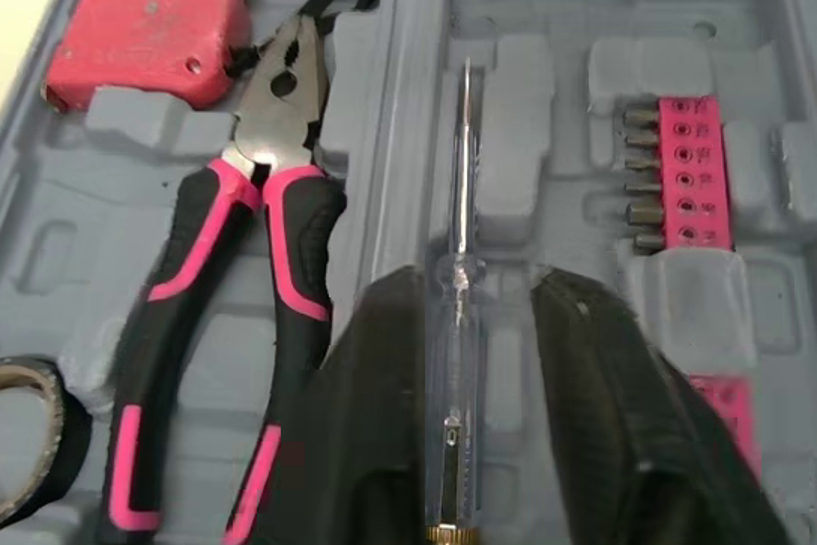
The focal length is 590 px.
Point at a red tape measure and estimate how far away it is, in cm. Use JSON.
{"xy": [147, 23], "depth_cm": 18.9}
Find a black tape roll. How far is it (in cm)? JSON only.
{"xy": [3, 443], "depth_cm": 15.2}
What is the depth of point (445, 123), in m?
0.168
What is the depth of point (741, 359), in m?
0.135
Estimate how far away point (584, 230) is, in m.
0.164
